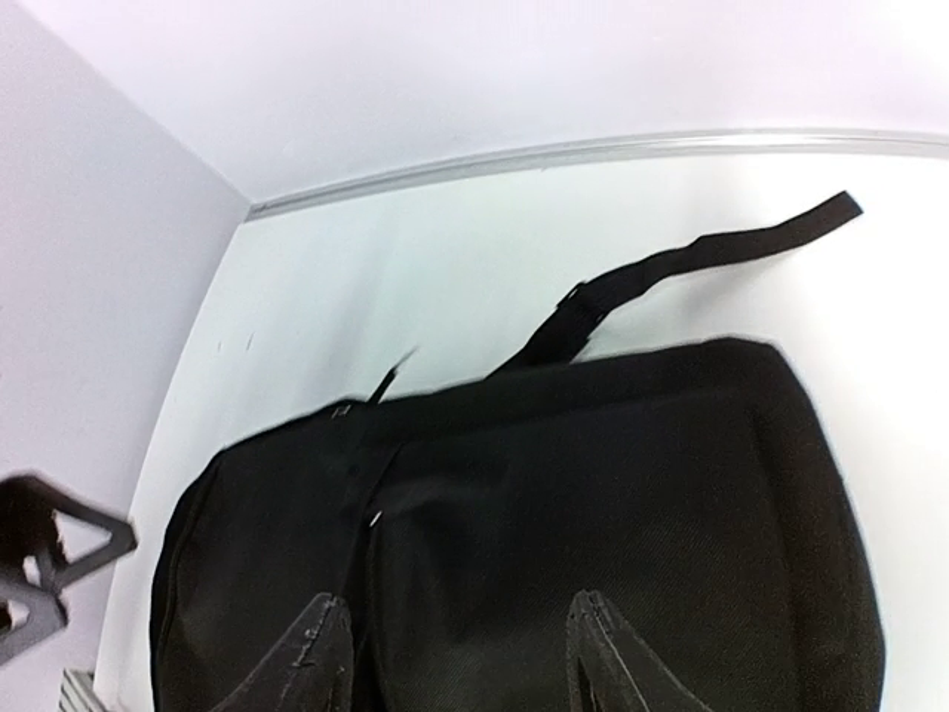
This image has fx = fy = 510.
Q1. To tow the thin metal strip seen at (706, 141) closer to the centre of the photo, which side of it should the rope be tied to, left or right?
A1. left

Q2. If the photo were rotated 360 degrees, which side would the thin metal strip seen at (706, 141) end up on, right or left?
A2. right

